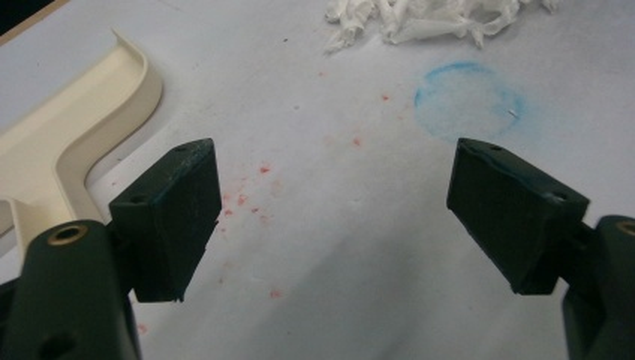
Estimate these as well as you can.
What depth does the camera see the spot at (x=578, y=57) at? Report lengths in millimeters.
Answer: approximately 145mm
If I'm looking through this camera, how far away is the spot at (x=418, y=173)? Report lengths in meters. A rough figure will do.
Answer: approximately 0.14m
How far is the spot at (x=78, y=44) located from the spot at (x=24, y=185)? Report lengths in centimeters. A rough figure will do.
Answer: approximately 15cm
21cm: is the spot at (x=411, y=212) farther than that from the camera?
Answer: no
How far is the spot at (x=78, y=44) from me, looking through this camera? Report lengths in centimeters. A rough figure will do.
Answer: approximately 28cm
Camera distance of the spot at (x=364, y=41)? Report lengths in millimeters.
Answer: approximately 186mm
